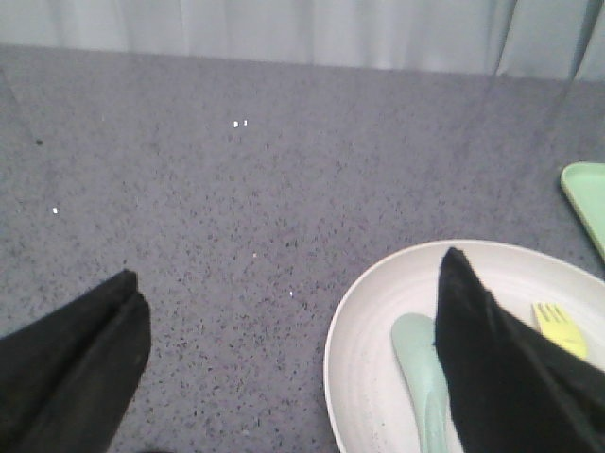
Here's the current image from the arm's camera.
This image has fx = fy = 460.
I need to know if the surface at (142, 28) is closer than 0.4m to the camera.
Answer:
No
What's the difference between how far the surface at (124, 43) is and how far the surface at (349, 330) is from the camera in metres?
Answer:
0.362
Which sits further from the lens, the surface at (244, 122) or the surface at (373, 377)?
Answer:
surface at (244, 122)
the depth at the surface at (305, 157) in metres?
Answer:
0.477
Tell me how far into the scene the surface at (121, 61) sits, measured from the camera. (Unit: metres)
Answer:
0.641
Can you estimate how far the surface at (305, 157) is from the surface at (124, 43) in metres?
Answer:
0.364
